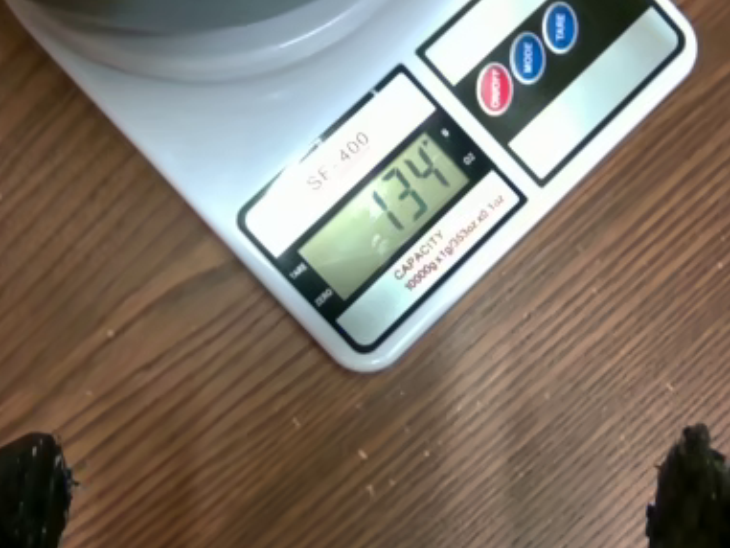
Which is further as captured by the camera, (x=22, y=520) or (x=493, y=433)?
(x=493, y=433)

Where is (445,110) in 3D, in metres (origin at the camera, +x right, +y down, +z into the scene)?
(0.024, -0.048, 0.181)

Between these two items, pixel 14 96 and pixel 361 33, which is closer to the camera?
pixel 361 33

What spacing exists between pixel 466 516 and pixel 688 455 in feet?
0.368

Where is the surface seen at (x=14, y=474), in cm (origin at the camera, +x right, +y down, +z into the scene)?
(-4.6, 2.6, 8.3)

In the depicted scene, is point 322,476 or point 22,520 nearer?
point 22,520

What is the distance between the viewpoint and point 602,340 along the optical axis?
19.4 cm

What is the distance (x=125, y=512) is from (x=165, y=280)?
71 millimetres

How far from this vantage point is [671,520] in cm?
9.4

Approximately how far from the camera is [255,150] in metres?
0.178

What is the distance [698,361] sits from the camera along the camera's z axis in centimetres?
19.4

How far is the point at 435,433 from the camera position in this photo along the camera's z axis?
192 mm

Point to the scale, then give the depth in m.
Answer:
[171, 146], 0.177 m

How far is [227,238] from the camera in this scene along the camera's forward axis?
17.7 centimetres

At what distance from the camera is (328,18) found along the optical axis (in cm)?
16.7

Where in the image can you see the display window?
[389, 209]

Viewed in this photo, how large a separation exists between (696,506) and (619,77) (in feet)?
0.457

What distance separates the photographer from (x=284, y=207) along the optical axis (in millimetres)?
178
